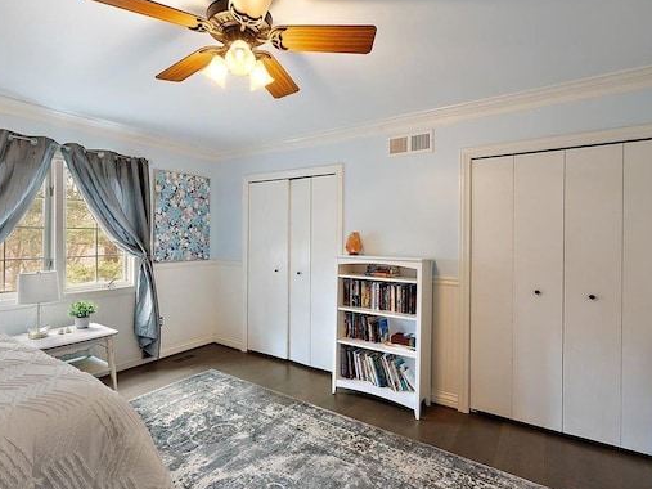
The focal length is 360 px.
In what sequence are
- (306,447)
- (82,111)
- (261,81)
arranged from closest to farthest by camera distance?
(261,81)
(306,447)
(82,111)

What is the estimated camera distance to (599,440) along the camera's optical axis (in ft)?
8.31

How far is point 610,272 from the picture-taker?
249 centimetres

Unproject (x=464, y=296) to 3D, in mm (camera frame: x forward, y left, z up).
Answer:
(2913, -1068, -403)

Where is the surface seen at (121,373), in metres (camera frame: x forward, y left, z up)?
(3.27, 1.97, -1.24)

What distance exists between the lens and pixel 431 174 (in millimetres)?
3050

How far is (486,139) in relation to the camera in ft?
9.35

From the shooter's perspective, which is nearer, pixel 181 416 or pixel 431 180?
pixel 181 416

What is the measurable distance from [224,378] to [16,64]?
2.81 meters

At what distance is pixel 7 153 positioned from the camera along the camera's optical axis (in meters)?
2.47

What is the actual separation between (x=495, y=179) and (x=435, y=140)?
0.56 m

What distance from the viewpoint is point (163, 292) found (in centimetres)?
372

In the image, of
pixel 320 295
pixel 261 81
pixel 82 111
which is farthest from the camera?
pixel 320 295

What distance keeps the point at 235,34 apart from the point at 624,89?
8.07 ft

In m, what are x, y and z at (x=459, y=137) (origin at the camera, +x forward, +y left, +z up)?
(2.94, -1.05, 0.86)

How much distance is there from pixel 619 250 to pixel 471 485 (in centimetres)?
172

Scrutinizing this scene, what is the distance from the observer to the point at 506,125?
2.79 m

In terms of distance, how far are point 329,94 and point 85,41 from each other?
1547mm

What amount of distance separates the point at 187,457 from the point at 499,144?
9.86ft

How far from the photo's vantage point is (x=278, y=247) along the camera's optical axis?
3861 millimetres

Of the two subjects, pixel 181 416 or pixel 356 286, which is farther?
pixel 356 286

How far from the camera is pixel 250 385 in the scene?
3.14 metres
